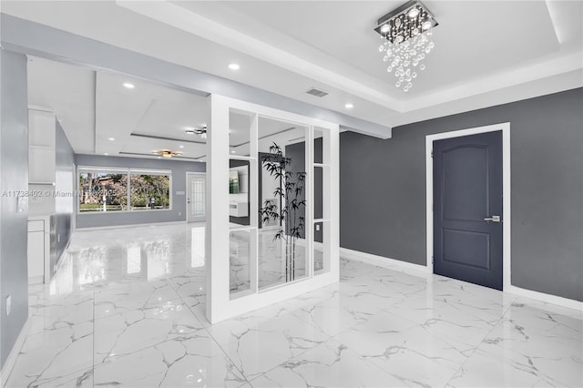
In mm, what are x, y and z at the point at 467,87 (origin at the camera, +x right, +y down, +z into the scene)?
(2307, -1389, 3494)

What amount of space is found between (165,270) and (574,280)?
574 centimetres

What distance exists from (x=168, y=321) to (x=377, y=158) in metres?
4.42

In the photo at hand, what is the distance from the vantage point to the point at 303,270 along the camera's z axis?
15.1ft

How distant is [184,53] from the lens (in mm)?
2334

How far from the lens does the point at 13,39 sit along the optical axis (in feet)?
6.10

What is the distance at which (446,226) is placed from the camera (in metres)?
4.33

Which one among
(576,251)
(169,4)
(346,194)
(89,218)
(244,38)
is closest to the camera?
(169,4)

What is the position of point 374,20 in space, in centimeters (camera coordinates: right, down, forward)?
(70, -146, 224)

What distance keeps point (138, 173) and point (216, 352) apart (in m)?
9.51

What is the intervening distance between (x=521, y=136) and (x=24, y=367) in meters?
5.76

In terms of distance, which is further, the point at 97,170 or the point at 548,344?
the point at 97,170

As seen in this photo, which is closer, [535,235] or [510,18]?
[510,18]

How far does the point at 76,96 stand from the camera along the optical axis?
12.4 ft

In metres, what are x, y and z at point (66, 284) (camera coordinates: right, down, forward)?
(-3.26, 1.32, 3.88)

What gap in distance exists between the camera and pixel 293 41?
251cm

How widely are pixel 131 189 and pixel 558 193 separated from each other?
37.5 feet

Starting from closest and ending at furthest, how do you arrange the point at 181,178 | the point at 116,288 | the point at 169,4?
the point at 169,4, the point at 116,288, the point at 181,178

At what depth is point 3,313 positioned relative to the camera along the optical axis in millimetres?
1976

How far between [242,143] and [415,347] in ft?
19.2

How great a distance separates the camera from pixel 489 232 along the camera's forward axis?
12.6 feet

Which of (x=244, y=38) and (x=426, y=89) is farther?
(x=426, y=89)

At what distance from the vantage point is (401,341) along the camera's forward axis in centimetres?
246
